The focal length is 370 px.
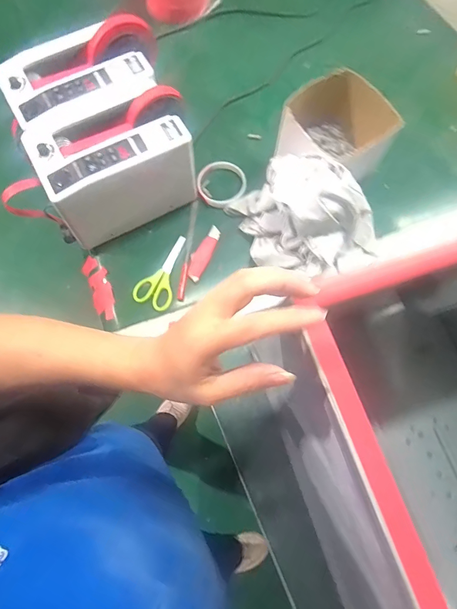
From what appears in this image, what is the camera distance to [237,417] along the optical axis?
53.8 centimetres

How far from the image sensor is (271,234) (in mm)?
581

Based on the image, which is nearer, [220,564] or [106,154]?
[106,154]

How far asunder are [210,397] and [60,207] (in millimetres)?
381

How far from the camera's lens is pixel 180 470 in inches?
48.08

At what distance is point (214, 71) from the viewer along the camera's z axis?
730 millimetres

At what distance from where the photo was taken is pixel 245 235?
23.92 inches

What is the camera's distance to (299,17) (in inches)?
29.99

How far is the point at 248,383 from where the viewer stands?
9.28 inches

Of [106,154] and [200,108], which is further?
[200,108]

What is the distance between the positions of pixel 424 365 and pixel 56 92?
26.58 inches

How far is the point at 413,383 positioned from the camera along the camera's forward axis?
1.830 ft

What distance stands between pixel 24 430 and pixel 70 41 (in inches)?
22.63

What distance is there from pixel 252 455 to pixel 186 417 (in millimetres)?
749

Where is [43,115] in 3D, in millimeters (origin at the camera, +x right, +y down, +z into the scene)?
(-262, -268, 506)

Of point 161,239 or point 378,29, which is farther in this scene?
point 378,29

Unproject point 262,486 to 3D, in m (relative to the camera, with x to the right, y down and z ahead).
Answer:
(0.047, 0.255, 0.526)

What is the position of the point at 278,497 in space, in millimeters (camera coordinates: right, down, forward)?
(78, 302, 590)

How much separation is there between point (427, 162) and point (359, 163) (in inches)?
12.13

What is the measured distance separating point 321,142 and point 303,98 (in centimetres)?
9.2

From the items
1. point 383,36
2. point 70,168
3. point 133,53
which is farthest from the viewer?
point 383,36

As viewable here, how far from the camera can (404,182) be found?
0.80 meters

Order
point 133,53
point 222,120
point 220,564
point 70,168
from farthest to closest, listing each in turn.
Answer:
point 220,564, point 222,120, point 133,53, point 70,168
